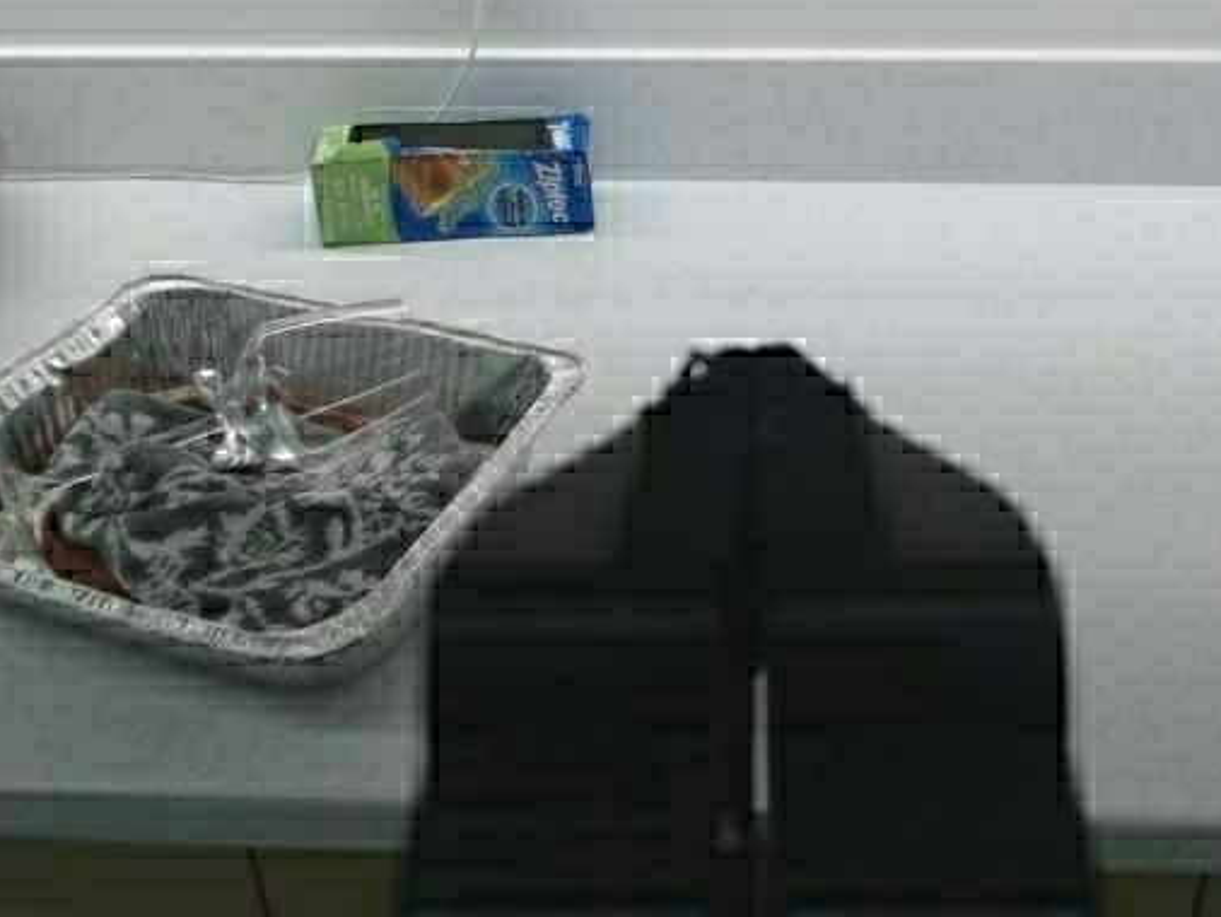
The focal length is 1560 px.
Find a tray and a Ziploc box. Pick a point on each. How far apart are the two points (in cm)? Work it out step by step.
Tray: at (165, 326), depth ≈ 83.0 cm
Ziploc box: at (440, 179), depth ≈ 96.8 cm
Offset across the image ≈ 14.5 cm
Depth offset = 96.8 - 83.0 = 13.8 cm
Total distance = sqrt(offset across the image^2 + depth offset^2) = sqrt(14.5^2 + 13.8^2) = 20.0 cm
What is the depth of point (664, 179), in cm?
104.7
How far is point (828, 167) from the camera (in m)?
1.044
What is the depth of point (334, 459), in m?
0.762
